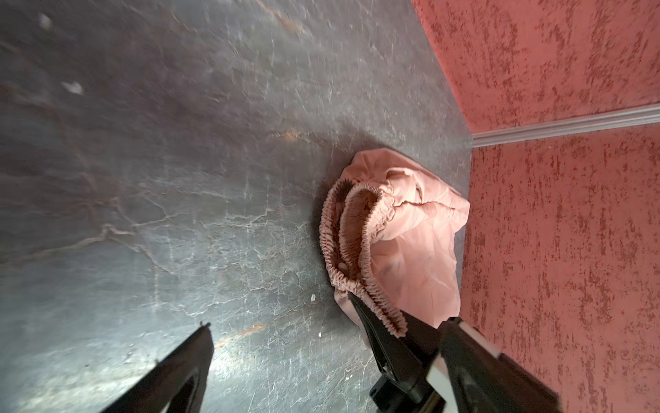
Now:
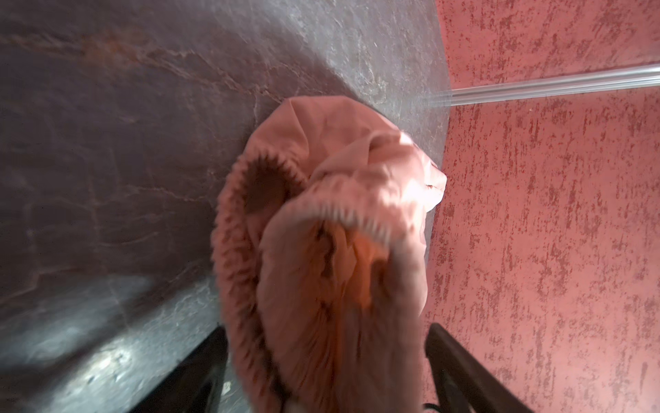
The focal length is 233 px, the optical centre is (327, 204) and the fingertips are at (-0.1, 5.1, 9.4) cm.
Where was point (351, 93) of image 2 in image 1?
[381, 144]
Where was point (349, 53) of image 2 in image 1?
[379, 121]
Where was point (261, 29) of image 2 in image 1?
[335, 118]
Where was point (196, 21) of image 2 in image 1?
[313, 120]
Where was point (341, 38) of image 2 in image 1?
[373, 114]
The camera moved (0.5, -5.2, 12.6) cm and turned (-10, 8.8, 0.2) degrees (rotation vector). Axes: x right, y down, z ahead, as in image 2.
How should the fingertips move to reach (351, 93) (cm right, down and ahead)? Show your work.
Same point in image 1: (381, 144)
Lens distortion: small
Without the rotation = (381, 144) rotated by (10, -8.8, -0.2) degrees = (346, 100)
Disparity in y = 100 - 93 = 7 px, too small to triangulate
Depth ≈ 21.8 cm
Right of the camera ≈ 2.2 cm
Down from the camera ≈ -9.7 cm
From the fingertips = (right, down, depth) - fingertips = (2.2, -9.7, 21.8) - (-0.1, 5.1, 9.4) = (2.3, -14.8, 12.4) cm
Would closing now pinch that exact spot? no
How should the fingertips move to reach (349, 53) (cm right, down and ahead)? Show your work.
Same point in image 1: (379, 121)
Lens distortion: small
Without the rotation = (379, 121) rotated by (10, -8.8, -0.2) degrees = (345, 74)
Disparity in y = 74 - 53 = 21 px
Pixels from centre = 74 - 204 = -130 px
Depth = (focal length × move down - pixels from centre × move ahead) / disparity = (233 × (-5.2) - (-130) × 12.6) / 21 = (-1211.6 - (-1638)) / 21 = 426.4 / 21 = 20.3 cm
Right of the camera ≈ 2.0 cm
Down from the camera ≈ -12.3 cm
From the fingertips = (right, down, depth) - fingertips = (2.0, -12.3, 20.3) - (-0.1, 5.1, 9.4) = (2.1, -17.4, 10.9) cm
Would closing now pinch that exact spot? no
